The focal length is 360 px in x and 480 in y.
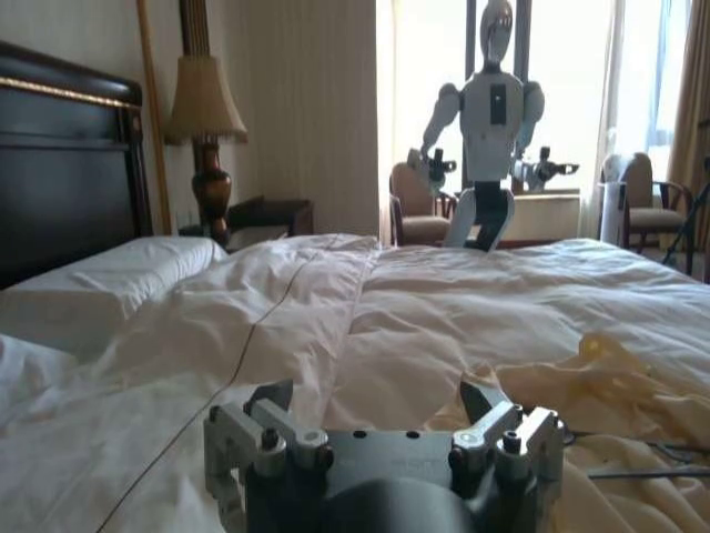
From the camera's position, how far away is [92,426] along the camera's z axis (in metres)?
0.513

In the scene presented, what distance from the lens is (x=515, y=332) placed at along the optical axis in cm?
79.7

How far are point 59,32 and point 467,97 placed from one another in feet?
5.616

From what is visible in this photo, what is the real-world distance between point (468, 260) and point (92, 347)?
1.226 meters

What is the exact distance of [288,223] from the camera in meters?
2.533

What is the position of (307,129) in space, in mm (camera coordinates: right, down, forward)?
(-482, -979, 3338)

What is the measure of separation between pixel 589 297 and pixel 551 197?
381.2 centimetres

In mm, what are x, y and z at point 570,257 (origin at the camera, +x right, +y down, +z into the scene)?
(802, -36, 1358)

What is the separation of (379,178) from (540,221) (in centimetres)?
225.5

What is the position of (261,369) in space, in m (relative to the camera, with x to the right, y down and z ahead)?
(-0.170, 0.128, 0.620)

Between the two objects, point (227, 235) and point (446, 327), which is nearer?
point (446, 327)

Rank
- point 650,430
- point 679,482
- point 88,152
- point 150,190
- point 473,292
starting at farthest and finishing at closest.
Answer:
point 150,190 → point 88,152 → point 473,292 → point 650,430 → point 679,482

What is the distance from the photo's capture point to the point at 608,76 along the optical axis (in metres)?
4.083

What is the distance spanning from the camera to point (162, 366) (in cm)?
65.7

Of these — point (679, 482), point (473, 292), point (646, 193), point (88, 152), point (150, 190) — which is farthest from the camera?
point (646, 193)

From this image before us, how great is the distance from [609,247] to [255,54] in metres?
3.086

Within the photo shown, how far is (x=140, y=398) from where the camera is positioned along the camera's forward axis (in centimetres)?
58.0

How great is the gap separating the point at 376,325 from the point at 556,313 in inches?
17.67

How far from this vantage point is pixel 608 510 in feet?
1.283

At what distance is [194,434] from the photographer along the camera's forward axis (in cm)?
46.2

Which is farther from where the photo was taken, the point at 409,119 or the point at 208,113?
the point at 409,119

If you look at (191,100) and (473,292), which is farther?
(191,100)

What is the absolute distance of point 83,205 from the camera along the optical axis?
1.409 meters
